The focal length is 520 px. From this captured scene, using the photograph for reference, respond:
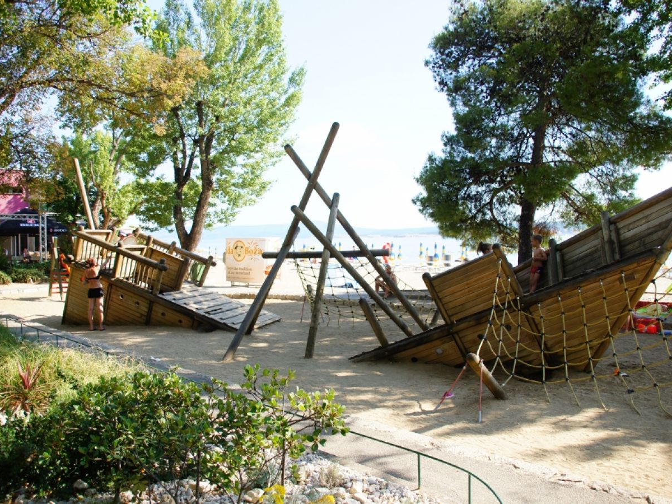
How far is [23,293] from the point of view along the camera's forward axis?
1699 cm

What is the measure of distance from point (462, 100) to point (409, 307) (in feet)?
25.8

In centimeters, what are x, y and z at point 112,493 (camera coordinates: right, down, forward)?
(-142, 153, 332)

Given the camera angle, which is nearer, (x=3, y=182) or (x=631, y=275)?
(x=631, y=275)

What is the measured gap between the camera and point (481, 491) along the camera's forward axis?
3.33 meters

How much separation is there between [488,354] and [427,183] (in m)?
7.66

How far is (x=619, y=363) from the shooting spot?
7817 millimetres

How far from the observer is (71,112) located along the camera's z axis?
14.6 m

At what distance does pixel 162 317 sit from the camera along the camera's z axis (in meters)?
10.6

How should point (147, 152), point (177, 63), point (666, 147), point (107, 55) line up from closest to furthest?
point (666, 147)
point (107, 55)
point (177, 63)
point (147, 152)

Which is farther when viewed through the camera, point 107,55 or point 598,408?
point 107,55

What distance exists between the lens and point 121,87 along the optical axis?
1435 cm

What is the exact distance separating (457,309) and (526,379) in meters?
1.24

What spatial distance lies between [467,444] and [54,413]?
337cm

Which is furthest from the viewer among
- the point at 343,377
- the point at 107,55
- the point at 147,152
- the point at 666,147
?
the point at 147,152

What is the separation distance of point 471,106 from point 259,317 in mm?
7778

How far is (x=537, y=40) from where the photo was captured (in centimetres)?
1280

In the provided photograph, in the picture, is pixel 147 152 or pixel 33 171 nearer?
pixel 33 171

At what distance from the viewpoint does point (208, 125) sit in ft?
69.3

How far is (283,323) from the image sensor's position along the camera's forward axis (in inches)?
478

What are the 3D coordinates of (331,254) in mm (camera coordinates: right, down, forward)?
(-71, 43, 8828)

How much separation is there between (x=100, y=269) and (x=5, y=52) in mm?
5992

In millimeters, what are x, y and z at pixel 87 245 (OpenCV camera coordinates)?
(-5107, -143, 10714)
